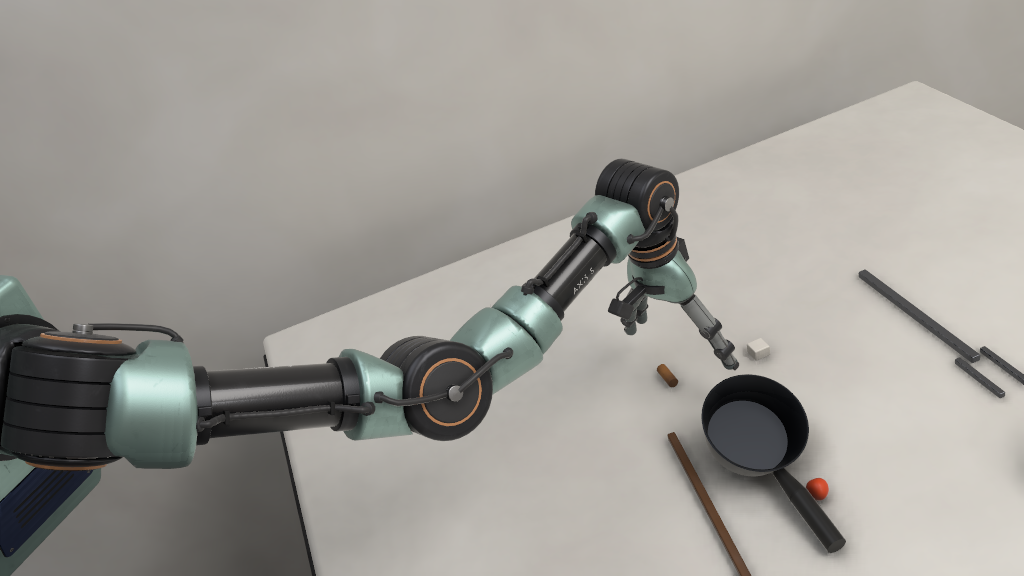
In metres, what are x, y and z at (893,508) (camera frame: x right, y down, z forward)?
(0.403, 0.233, 1.010)

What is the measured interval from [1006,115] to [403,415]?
1.737 metres

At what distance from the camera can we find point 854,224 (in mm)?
1426

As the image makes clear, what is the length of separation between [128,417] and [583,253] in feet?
1.545

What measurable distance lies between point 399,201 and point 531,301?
2.522ft

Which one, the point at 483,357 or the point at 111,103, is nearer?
the point at 483,357

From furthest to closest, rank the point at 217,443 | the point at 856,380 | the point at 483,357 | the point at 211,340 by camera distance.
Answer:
the point at 217,443 → the point at 211,340 → the point at 856,380 → the point at 483,357

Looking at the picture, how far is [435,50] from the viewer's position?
157.0 cm

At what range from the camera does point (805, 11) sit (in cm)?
177.1

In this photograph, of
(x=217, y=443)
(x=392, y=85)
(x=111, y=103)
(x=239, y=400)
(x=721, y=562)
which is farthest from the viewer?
(x=217, y=443)

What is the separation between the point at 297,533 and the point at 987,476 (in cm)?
138.5

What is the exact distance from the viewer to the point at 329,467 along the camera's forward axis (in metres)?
1.259

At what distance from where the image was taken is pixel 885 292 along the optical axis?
1.274m

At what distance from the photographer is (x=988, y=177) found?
144.5cm

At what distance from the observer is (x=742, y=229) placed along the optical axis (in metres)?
1.481

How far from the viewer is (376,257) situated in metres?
1.722

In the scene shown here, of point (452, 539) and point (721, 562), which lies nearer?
point (721, 562)

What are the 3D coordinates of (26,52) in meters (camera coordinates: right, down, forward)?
(-0.695, -0.337, 1.368)

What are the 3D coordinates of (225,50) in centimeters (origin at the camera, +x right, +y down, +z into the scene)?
(-43.7, -36.3, 145.8)

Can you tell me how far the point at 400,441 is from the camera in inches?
49.95

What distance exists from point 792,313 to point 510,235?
25.29 inches

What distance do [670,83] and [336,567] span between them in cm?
106.6

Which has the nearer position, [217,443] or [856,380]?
[856,380]
